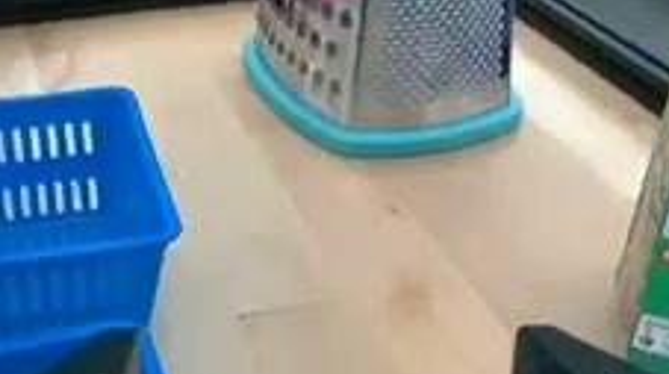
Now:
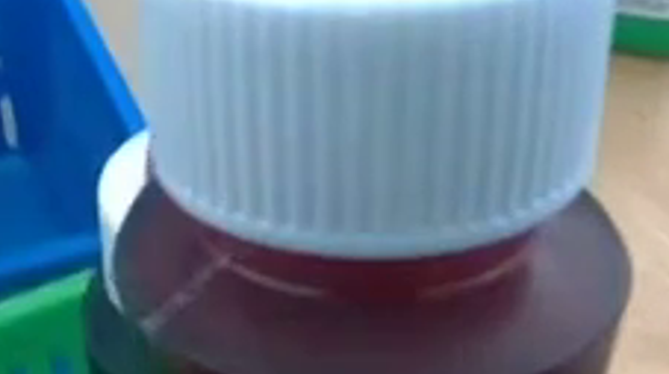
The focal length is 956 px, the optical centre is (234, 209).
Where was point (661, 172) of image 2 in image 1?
out of view
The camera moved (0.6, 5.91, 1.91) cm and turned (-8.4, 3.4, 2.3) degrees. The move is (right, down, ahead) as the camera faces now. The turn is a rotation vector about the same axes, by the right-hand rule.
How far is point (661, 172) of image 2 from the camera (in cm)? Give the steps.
Same point in image 1: out of view, so can't triangulate
Depth ≈ 26.7 cm
